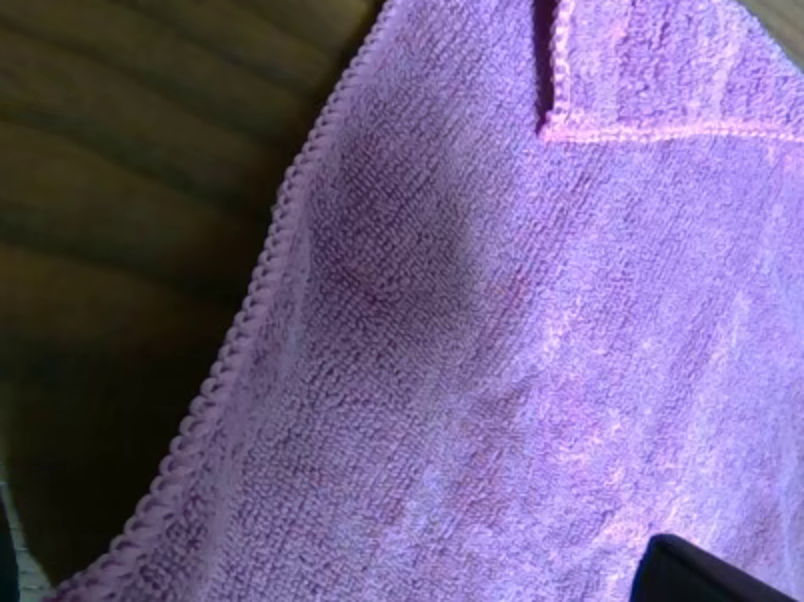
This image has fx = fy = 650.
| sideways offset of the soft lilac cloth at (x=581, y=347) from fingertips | 67mm right. |
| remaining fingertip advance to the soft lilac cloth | 74mm. |
